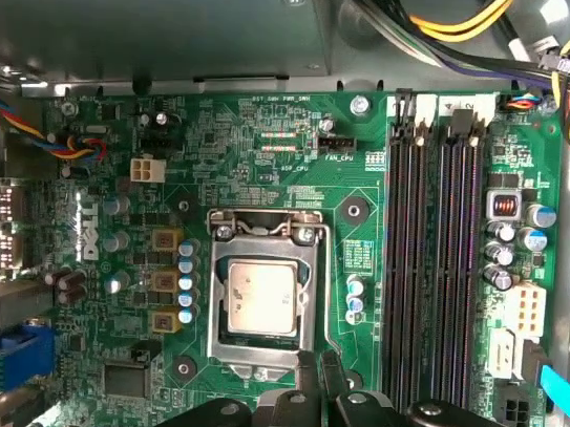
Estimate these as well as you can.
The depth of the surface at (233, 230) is 0.18 m.
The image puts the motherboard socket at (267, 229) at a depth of 0.18 m.
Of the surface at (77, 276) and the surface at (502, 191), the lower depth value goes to the surface at (502, 191).
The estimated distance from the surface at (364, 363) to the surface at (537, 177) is 0.11 m.
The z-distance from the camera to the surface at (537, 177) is 0.17 m.
